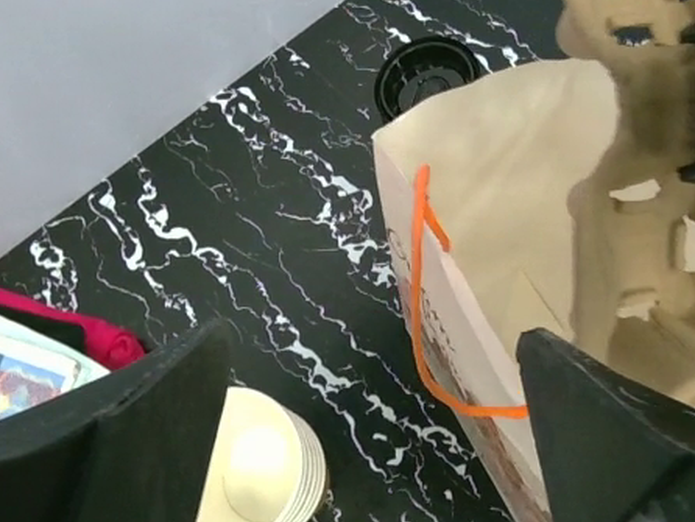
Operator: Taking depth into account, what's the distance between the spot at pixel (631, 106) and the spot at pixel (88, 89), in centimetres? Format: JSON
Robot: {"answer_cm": 49.6}
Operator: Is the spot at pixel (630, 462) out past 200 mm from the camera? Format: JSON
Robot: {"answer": false}
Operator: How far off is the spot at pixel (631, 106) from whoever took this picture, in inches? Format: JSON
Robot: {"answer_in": 6.8}
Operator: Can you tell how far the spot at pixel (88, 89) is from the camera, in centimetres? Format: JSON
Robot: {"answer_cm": 54.5}
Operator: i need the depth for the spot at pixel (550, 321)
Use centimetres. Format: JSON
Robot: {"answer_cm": 47.7}
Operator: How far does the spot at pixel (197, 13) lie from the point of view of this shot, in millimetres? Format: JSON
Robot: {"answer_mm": 564}
